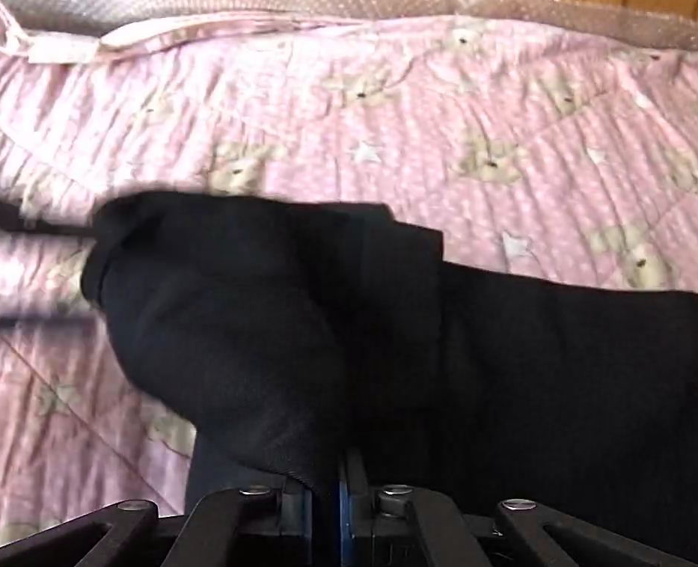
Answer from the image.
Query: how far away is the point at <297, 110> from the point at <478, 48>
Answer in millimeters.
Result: 193 millimeters.
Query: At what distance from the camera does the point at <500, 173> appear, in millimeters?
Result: 363 millimeters.
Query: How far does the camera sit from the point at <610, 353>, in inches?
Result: 9.6 inches.
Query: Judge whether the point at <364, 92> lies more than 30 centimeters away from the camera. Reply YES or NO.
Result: YES.
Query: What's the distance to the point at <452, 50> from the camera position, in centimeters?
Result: 47.4 centimeters.
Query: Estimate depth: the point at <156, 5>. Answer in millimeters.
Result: 441 millimeters.
